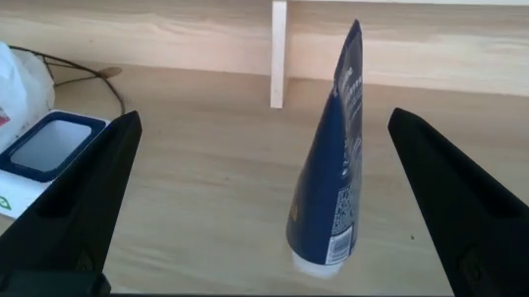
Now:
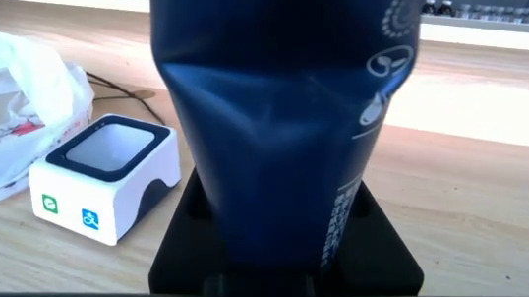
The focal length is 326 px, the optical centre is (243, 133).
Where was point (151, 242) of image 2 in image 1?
hidden
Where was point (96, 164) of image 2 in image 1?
[36, 165]
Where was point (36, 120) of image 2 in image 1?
[3, 114]
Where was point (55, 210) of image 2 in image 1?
[8, 207]
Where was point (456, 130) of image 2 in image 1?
[413, 84]
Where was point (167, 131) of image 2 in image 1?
[103, 124]
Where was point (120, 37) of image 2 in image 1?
[78, 17]
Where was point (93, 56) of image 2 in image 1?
[57, 37]
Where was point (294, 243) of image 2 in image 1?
moved
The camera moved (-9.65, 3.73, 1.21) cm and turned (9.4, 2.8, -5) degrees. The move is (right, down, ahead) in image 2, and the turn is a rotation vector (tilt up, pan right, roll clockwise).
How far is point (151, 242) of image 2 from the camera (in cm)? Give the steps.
Same point in image 1: hidden, so can't triangulate
Depth ~ 30.4 cm
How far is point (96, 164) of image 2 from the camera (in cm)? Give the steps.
Same point in image 1: (36, 165)
Lens distortion: small
Corrected for the turn = (36, 165) rotated by (-9.4, -2.8, 5) degrees = (2, 202)
Disparity in x = 2 - 96 = -94 px
Pixels from centre = 2 - 243 = -241 px
Depth = (focal length * move right - pixels from centre * move ahead) / disparity = (326 * (-9.65) - (-241) * 1.21) / (-94) = (-3145.9 - (-291.61)) / (-94) = -2854.29 / (-94) = 30.4 cm
